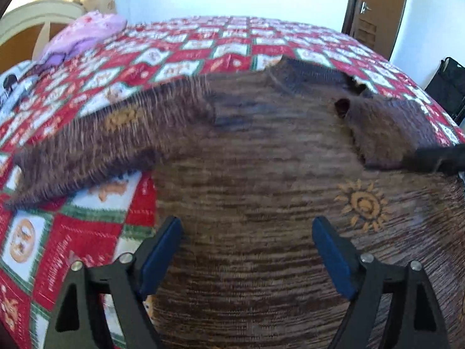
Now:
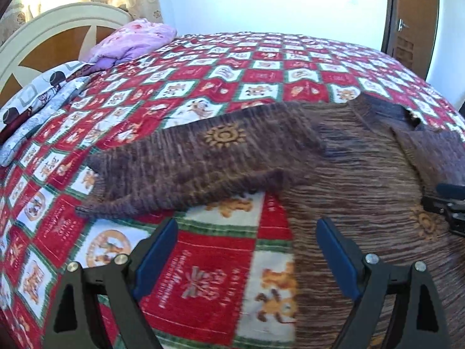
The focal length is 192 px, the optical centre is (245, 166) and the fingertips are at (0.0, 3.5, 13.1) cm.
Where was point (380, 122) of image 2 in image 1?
[306, 86]
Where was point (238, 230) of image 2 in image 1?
[110, 215]
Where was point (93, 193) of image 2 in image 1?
[17, 188]
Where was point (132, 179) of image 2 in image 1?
[42, 171]
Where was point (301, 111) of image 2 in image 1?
[205, 82]
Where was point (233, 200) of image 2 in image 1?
[112, 182]
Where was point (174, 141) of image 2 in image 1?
[81, 130]
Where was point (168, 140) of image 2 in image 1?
[76, 130]
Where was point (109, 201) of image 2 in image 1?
[23, 193]
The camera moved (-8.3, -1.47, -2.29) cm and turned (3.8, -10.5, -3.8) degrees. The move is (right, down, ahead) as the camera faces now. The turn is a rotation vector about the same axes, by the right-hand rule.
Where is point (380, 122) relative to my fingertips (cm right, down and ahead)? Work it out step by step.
In image 1: (306, 86)
Lens distortion: too large to triangulate
Estimated depth ≈ 24.5 cm
Right of the camera ≈ 21.4 cm
Down from the camera ≈ -7.1 cm
Offset = (right, down, depth) - fingertips = (21.4, -7.1, 24.5) - (0.0, 3.5, 13.1) = (21.4, -10.6, 11.4) cm
Between the fingers? no
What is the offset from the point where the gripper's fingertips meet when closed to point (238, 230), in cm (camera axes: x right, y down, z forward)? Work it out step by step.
In image 1: (110, 215)
Lens distortion: too large to triangulate
Estimated depth ≈ 16.3 cm
Right of the camera ≈ -0.6 cm
Down from the camera ≈ 5.6 cm
Offset = (right, down, depth) - fingertips = (-0.6, 5.6, 16.3) - (0.0, 3.5, 13.1) = (-0.6, 2.1, 3.2) cm
Between the fingers? no
